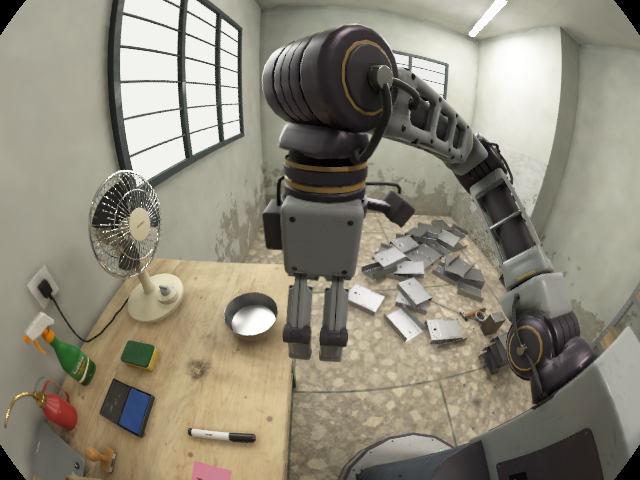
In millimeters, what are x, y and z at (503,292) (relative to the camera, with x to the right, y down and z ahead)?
(1870, 535, 1764)

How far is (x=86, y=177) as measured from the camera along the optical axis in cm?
41.5

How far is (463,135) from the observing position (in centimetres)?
25.1

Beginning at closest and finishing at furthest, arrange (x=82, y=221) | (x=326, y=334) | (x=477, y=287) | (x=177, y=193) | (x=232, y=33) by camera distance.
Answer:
(x=326, y=334) → (x=82, y=221) → (x=177, y=193) → (x=232, y=33) → (x=477, y=287)

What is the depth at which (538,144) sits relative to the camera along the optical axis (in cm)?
129.6

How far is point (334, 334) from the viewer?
0.170m

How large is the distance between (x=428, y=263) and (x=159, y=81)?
245.3 cm

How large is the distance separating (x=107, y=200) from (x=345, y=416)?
1.405 m

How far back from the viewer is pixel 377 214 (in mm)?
3068

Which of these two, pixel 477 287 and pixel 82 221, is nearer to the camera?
pixel 82 221

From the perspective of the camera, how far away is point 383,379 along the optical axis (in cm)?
120.4

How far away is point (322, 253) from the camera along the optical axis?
0.162m

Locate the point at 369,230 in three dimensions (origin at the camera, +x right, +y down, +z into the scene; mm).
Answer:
(594, -114, 2701)

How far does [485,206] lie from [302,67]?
0.399 m

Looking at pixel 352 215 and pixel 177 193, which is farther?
pixel 177 193

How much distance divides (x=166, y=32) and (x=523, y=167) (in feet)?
9.528

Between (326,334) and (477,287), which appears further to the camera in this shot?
(477,287)

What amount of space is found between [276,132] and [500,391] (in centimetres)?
329.6

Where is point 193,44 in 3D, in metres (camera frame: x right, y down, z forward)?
(-0.693, -1.071, 0.787)

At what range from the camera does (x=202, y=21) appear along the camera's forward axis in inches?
30.30

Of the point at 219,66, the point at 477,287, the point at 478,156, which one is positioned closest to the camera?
the point at 478,156

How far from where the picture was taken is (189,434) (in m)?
0.272

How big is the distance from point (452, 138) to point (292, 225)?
223 millimetres
